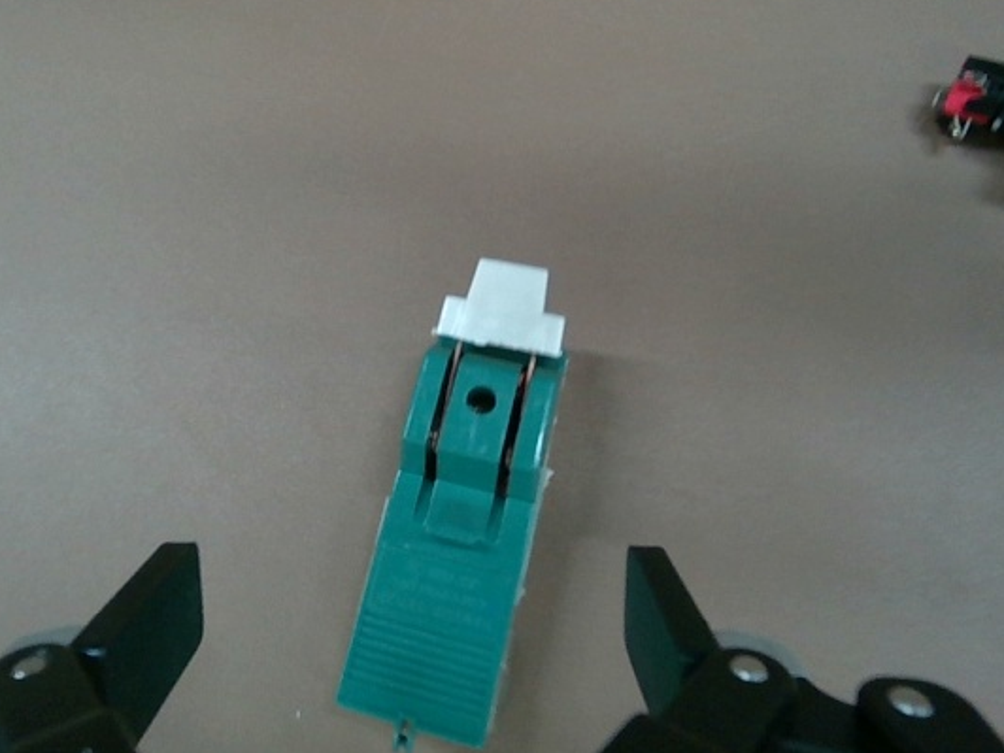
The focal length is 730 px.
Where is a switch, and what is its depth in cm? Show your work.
Location: (463, 589)
Opposite edges: (391, 489), (536, 523)
Apparent size = √((536 − 391)² + (523 − 489)²) = 149 px
True size ≈ 4.4 cm
Distance = focal length × true size ÷ apparent size = 730 × 4.4 ÷ 149 = 21.6 cm
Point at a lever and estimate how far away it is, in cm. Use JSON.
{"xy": [501, 310], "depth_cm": 22.0}
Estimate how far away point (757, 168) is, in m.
0.289
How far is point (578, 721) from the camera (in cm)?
21.7
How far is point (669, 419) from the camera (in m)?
0.252
